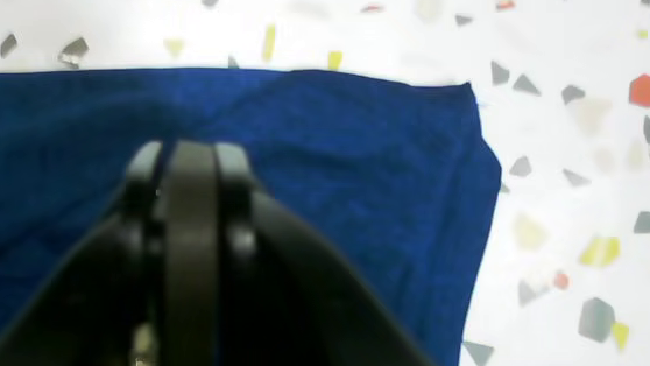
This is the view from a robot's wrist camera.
The camera is separated from the spot at pixel [301, 2] by 22.2 centimeters.
The spot at pixel [301, 2] lies at a distance from the spot at pixel [333, 41] of about 1.7 centimeters.
The spot at pixel [537, 293] sits 22.5 centimeters from the camera.
